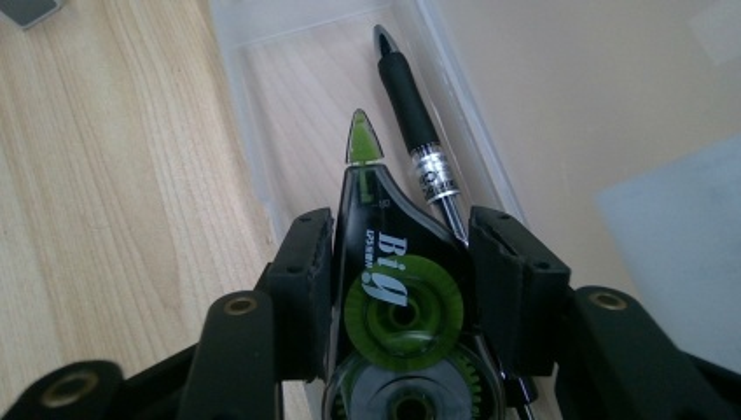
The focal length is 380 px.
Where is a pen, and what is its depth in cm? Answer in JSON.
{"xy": [439, 186], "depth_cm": 12.2}
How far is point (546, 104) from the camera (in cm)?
14.7
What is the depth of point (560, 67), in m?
0.151
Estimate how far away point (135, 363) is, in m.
0.125
